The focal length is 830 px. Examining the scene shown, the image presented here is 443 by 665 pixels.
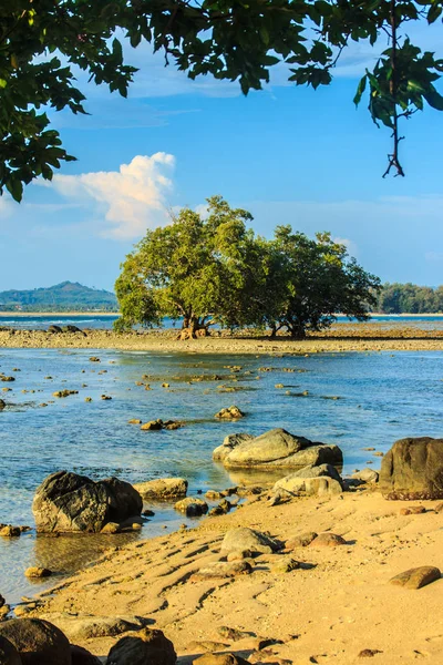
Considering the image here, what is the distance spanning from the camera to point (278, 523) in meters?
11.4

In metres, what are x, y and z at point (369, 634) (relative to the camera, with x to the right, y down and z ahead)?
(1.14, 2.32, 6.41)

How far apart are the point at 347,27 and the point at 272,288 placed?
53.6 meters

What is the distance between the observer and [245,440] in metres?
17.9

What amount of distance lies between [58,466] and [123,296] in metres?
43.6

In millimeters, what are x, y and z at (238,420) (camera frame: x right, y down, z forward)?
(475, 2439, 23109)

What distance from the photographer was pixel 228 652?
6.34 m

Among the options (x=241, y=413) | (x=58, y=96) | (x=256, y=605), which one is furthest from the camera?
(x=241, y=413)

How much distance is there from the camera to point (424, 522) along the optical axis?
32.3ft

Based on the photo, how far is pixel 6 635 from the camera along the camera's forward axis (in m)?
5.17

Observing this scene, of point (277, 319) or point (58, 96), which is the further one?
point (277, 319)

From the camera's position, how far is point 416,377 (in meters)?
36.3

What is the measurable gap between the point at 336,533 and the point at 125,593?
2.80m

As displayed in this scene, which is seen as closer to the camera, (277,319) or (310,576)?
(310,576)

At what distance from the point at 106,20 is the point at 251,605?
16.9 feet

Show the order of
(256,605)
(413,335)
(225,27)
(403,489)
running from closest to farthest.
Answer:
1. (225,27)
2. (256,605)
3. (403,489)
4. (413,335)

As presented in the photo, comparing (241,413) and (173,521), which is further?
(241,413)

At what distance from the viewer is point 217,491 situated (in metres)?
14.4

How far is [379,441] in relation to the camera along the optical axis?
64.2ft

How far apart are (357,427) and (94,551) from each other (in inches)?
471

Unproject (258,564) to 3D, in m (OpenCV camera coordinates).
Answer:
(0.40, 2.51, 9.03)

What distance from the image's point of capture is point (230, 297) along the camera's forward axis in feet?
184

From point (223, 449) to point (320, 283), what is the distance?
4559 centimetres
